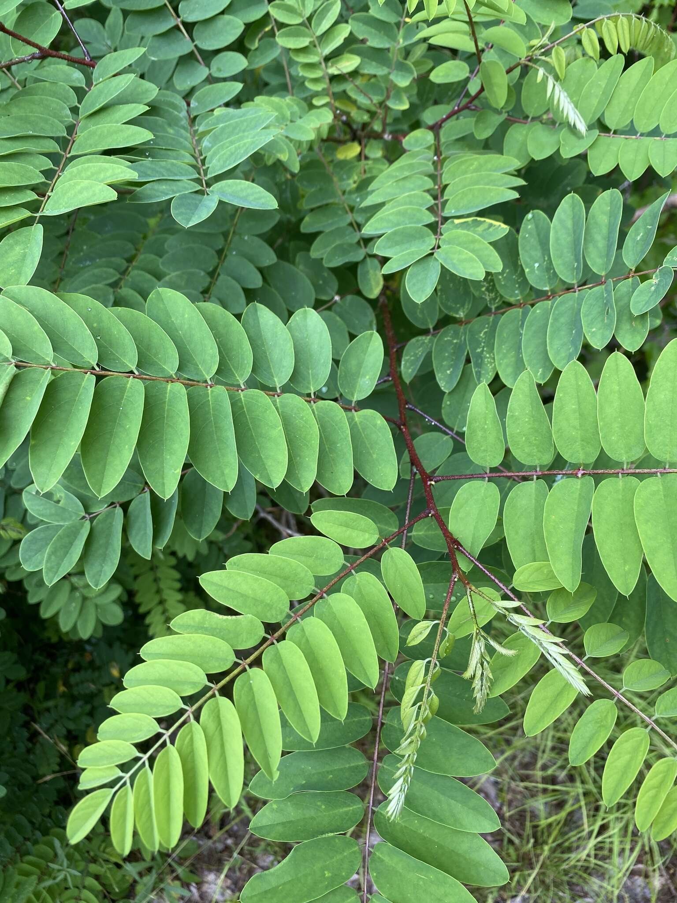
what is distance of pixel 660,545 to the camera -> 29.7 centimetres
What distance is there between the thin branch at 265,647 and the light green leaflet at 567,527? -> 12.0 centimetres
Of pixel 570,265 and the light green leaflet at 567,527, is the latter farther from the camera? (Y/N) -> N
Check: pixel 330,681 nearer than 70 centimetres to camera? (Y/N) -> Y
